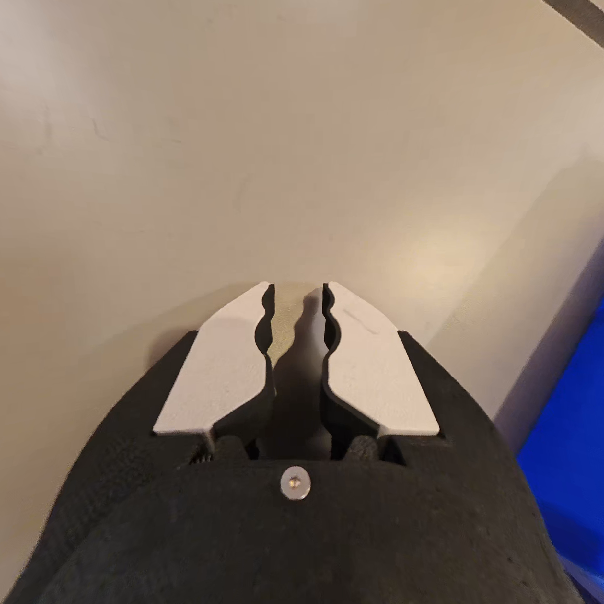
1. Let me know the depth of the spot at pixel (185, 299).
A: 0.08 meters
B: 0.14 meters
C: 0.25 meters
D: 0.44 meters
B
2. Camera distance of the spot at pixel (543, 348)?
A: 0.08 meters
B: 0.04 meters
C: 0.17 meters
C
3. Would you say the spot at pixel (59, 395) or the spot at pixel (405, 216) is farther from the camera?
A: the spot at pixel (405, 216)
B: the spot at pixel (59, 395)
A
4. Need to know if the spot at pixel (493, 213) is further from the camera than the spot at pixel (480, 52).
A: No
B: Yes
A
